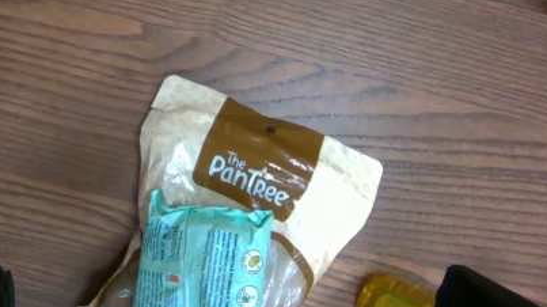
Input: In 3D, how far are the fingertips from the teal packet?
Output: 15.7 centimeters
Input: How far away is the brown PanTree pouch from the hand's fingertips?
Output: 17.6 centimeters
